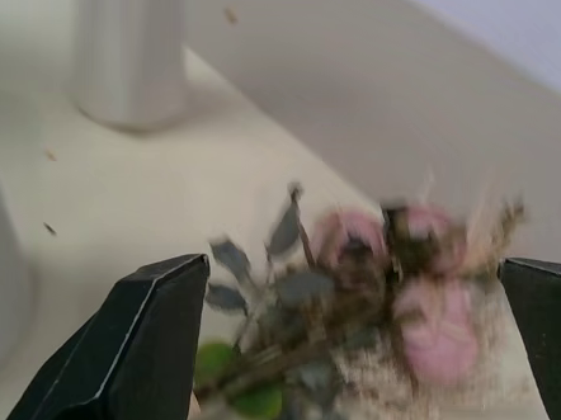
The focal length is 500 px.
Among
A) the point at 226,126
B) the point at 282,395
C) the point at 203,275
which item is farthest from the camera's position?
the point at 226,126

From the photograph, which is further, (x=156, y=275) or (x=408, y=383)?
(x=408, y=383)

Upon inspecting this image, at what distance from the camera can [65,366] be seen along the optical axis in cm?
6.5

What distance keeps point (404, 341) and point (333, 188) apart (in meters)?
0.182

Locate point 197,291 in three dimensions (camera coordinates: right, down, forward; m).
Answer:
(-0.016, 0.016, 0.099)

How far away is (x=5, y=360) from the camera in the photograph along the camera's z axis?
0.222m

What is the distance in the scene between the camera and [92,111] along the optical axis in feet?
1.083

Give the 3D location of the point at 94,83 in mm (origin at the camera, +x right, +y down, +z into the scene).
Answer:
(-115, -79, 320)

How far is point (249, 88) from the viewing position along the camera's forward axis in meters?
0.455

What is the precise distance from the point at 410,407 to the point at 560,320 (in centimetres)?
20.0

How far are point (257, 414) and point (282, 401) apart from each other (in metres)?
0.013

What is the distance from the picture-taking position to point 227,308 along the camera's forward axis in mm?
262

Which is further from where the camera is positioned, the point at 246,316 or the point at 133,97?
the point at 133,97

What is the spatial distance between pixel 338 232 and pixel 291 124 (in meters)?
0.203

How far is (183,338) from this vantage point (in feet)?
0.287

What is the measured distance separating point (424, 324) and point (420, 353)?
0.015 meters

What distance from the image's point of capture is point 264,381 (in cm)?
22.3

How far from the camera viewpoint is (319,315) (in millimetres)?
235

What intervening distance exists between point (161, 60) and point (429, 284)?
22.3 centimetres

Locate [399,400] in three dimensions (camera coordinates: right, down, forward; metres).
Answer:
(0.058, 0.093, 0.237)

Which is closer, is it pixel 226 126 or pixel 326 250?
pixel 326 250

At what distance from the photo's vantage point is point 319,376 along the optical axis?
0.224 meters

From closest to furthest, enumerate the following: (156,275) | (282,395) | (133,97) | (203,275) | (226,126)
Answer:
1. (156,275)
2. (203,275)
3. (282,395)
4. (133,97)
5. (226,126)
